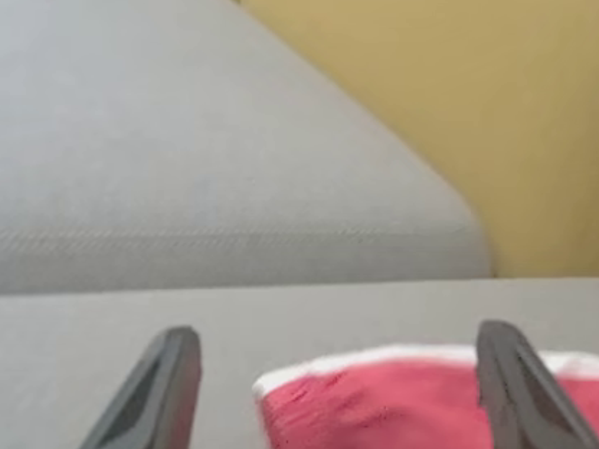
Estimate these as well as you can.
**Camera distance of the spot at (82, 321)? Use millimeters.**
364 millimeters

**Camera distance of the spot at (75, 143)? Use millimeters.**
601 millimeters

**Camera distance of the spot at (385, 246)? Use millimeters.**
621 millimeters

